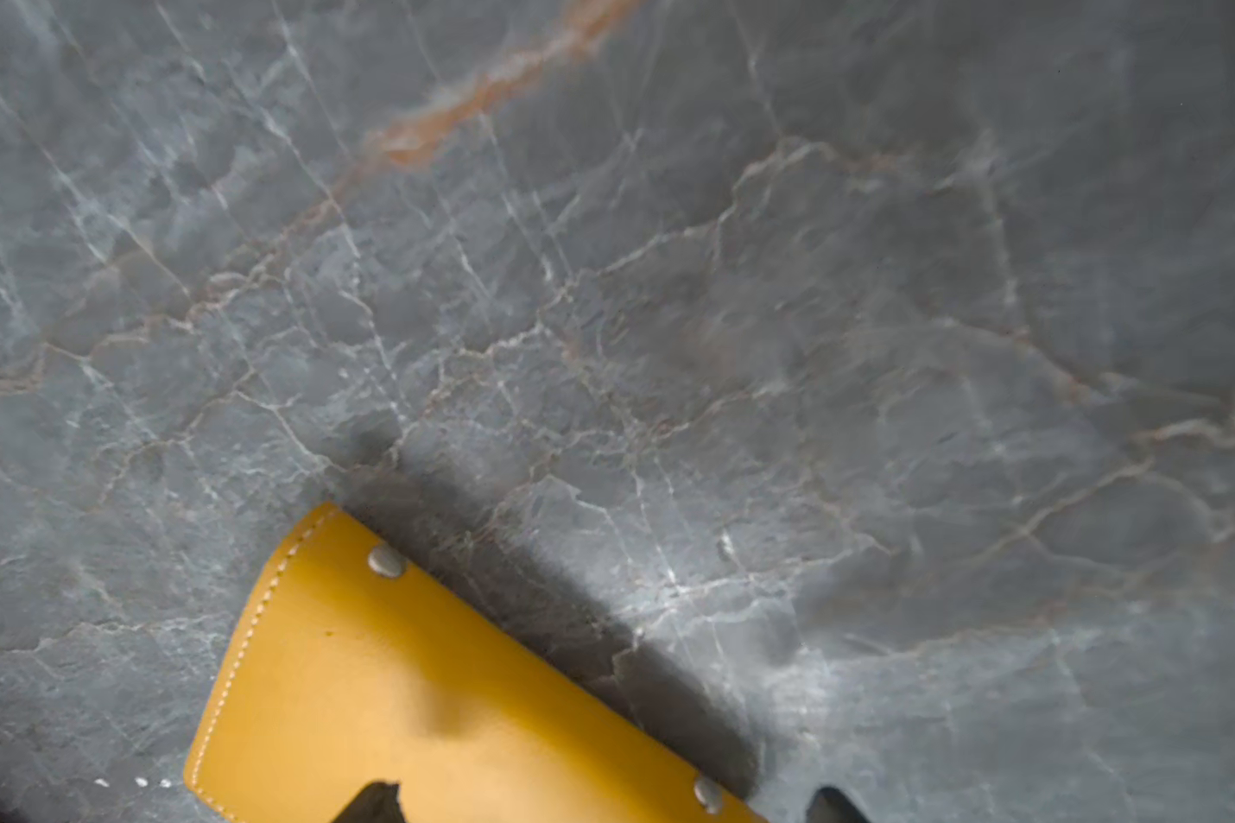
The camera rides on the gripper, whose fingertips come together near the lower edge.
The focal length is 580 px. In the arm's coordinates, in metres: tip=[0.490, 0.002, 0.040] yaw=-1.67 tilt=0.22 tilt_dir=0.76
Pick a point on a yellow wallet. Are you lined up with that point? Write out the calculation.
Yellow wallet: pixel (482, 724)
Going straight down, the gripper lands at: (610, 753)
Gap right in the picture ≈ -0.023 m
Gap up in the picture ≈ 0.006 m
Picture right, in the arm's axes = (cos(yaw), sin(yaw)) = (cos(-1.67), sin(-1.67)) = (-0.099, -0.995)
Picture up, in the arm's axes = (-sin(yaw), cos(yaw)) = (0.995, -0.099)
Move = gap right * picture right + gap up * picture up = -0.023 * (-0.099, -0.995) + 0.006 * (0.995, -0.099) = (0.008, 0.022) m
Goal = tip + move = (0.490, 0.002) + (0.008, 0.022) = (0.498, 0.024) m
Length of the move = sqrt(0.008^2 + 0.022^2) = 0.023 m
Lined up (within 0.02 m)? 0.023 >= 0.02, so no
